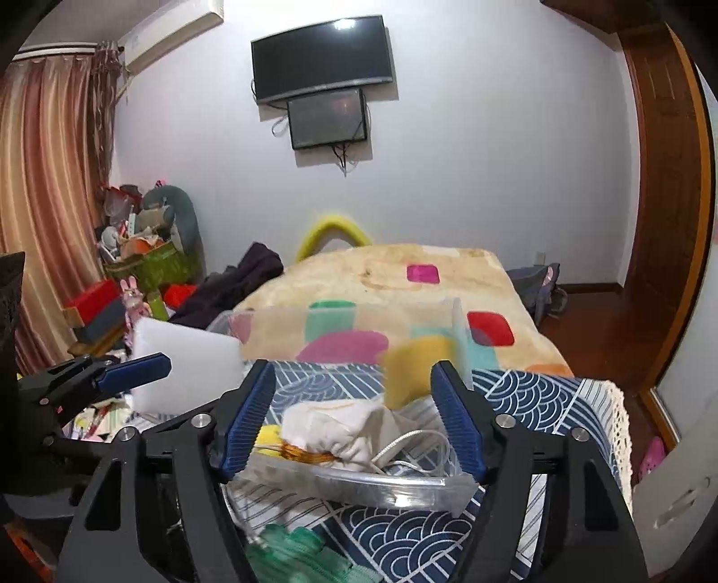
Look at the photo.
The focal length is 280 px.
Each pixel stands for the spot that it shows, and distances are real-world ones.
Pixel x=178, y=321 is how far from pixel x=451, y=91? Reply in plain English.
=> Just about 158.9 cm.
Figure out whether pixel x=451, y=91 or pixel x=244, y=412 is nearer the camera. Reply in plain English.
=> Going with pixel x=244, y=412.
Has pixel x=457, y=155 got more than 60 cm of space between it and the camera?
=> yes
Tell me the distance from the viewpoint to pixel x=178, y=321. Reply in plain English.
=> The depth is 70.0 cm.
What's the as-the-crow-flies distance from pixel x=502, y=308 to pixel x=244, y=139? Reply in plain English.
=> About 154.1 cm.
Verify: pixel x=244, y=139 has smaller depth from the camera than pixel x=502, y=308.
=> no
